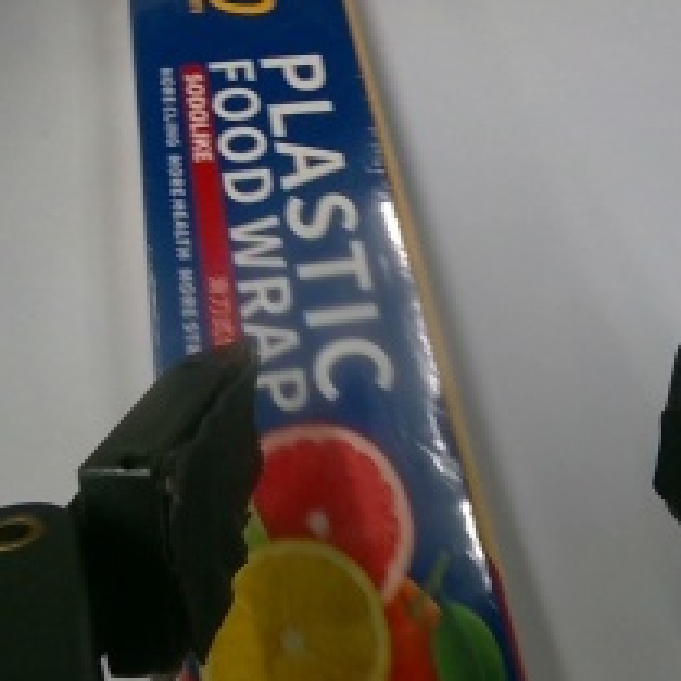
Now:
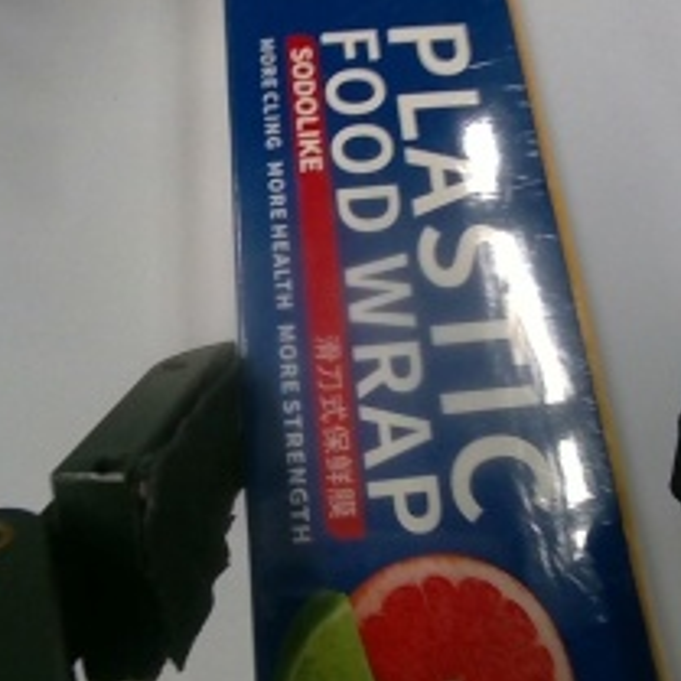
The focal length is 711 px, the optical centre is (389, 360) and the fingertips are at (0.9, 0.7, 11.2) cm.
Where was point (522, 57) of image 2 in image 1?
[366, 77]
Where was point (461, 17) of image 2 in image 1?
[317, 49]
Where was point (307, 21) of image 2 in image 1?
[198, 53]
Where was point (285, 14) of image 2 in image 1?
[180, 49]
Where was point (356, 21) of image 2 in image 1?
[236, 52]
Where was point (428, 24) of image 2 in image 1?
[291, 54]
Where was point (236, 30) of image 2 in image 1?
[141, 61]
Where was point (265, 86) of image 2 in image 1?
[165, 101]
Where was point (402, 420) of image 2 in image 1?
[276, 332]
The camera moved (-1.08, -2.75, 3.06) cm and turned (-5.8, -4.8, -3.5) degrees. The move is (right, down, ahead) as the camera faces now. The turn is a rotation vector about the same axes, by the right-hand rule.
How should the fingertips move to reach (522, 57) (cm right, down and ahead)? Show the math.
In image 1: (366, 77)
Lens distortion: small
Corrected for the turn = (366, 77) rotated by (5.8, 4.8, 3.5) degrees = (446, -10)
Disparity in x = 446 − 522 = -76 px
Pixels from centre = 446 − 389 = 57 px
Depth = (focal length × move right − pixels from centre × move ahead) / disparity = (711 × (-1.08) − 57 × 3.06) / (-76) = (-767.88 − 174.42) / (-76) = -942.3 / (-76) = 12.4 cm
Right of the camera = (x − centre x) × depth / focal length = (522 − 389) × 12.4 / 711 = 2.3 cm
Down from the camera = (y − centre y) × depth / focal length = (57 − 360) × 12.4 / 711 = -5.3 cm
Offset = (right, down, depth) − fingertips = (2.3, -5.3, 12.4) − (0.9, 0.7, 11.2) = (1.4, -6.0, 1.2) cm
If I closed now, would that point be between the fingertips? no
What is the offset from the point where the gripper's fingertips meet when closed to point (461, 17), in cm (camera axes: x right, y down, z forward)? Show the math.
In image 1: (317, 49)
Lens distortion: small
Corrected for the turn = (317, 49) rotated by (5.8, 4.8, 3.5) degrees = (397, -42)
Disparity in x = 397 − 461 = -64 px
Pixels from centre = 397 − 389 = 8 px
Depth = (focal length × move right − pixels from centre × move ahead) / disparity = (711 × (-1.08) − 8 × 3.06) / (-64) = (-767.88 − 24.48) / (-64) = -792.36 / (-64) = 12.4 cm
Right of the camera = (x − centre x) × depth / focal length = (461 − 389) × 12.4 / 711 = 1.3 cm
Down from the camera = (y − centre y) × depth / focal length = (17 − 360) × 12.4 / 711 = -6.0 cm
Offset = (right, down, depth) − fingertips = (1.3, -6.0, 12.4) − (0.9, 0.7, 11.2) = (0.4, -6.7, 1.2) cm
If I closed now, would that point be between the fingertips? no
